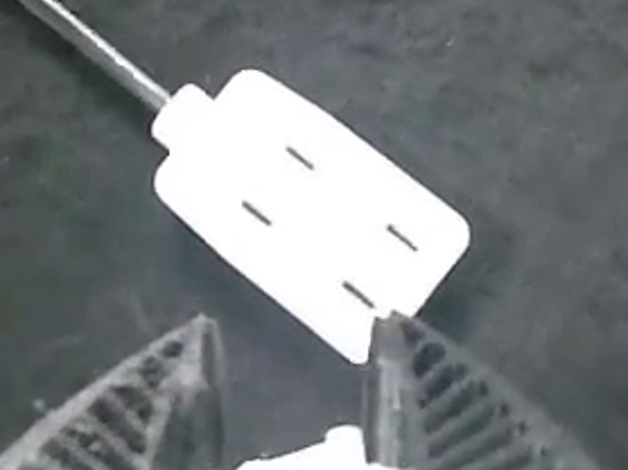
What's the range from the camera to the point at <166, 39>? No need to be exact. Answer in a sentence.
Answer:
The range from the camera to the point at <166, 39> is 19 cm.
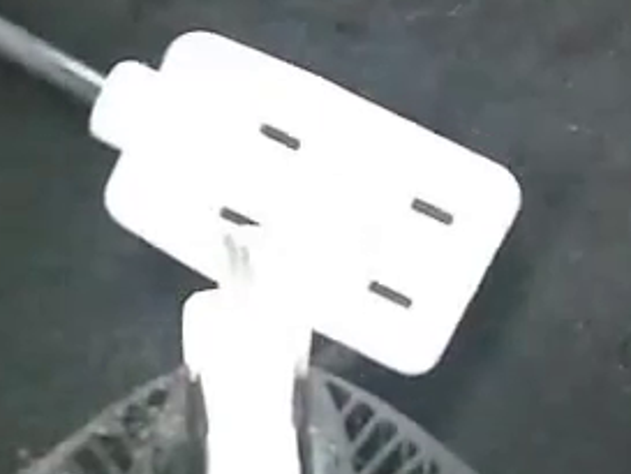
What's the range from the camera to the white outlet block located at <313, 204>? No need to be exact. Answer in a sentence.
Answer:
The range from the camera to the white outlet block located at <313, 204> is 14 cm.
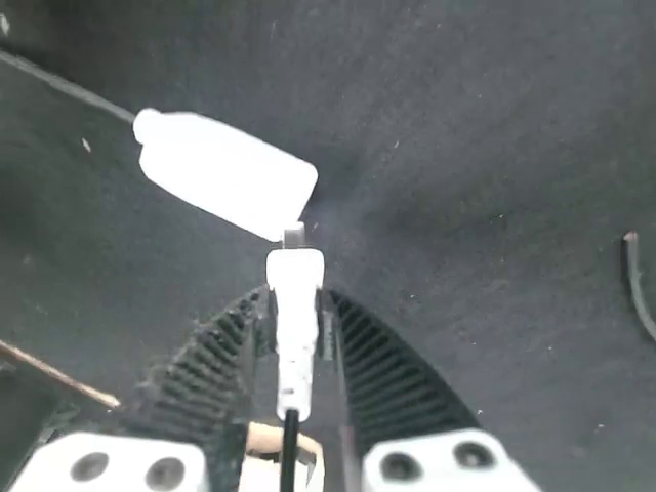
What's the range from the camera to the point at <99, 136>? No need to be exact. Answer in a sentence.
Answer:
The range from the camera to the point at <99, 136> is 16 cm.
